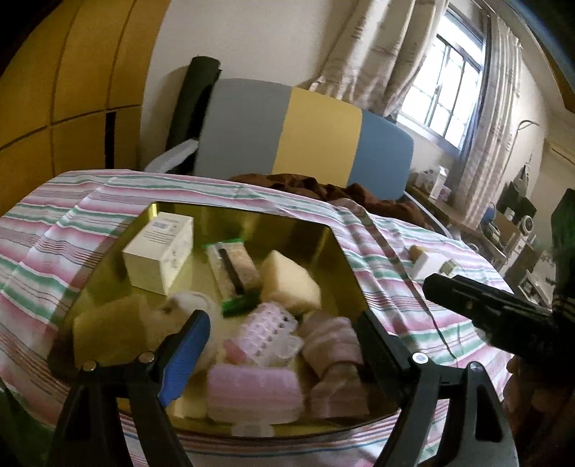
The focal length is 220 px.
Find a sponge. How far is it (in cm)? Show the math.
Position in the image: (289, 282)
Edge pixels: (259, 270), (319, 307)
Apparent span = sqrt((319 - 259)^2 + (307 - 270)^2) = 70 px
Physical span ≈ 7.5 cm
Depth = focal length * physical span / apparent span = 220 * 7.5 / 70 = 23.6 cm
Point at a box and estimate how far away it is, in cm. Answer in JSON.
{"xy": [158, 252], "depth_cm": 19.9}
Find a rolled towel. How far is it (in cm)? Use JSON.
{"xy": [332, 345], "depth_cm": 17.1}
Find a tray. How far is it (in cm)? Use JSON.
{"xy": [295, 230], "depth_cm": 32.9}
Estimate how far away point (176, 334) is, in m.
0.084
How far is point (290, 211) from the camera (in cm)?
45.0
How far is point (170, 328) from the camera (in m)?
0.120
